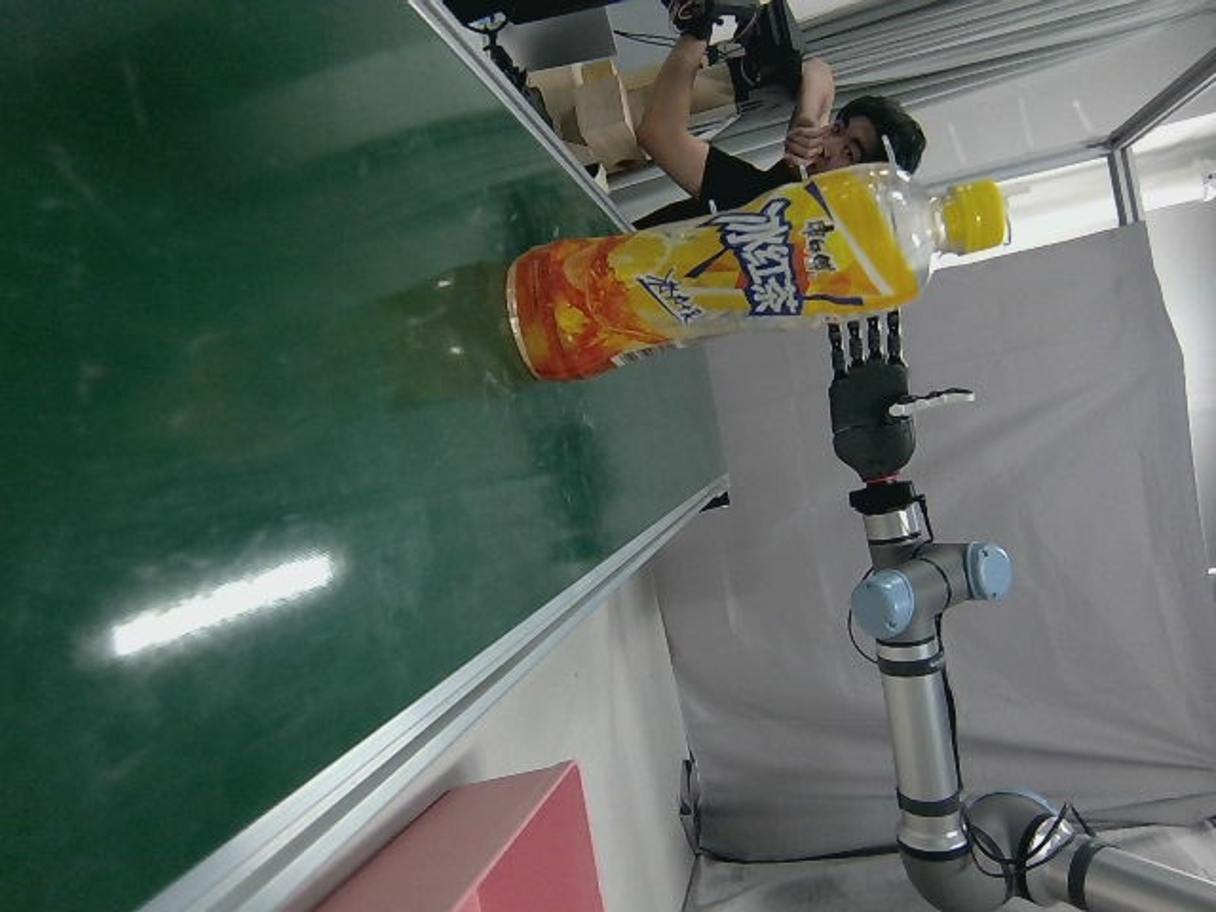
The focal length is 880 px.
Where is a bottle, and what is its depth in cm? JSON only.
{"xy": [838, 247], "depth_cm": 36.6}
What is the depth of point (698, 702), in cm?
162.6
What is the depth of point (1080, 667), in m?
1.469
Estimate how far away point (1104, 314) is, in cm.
142.2
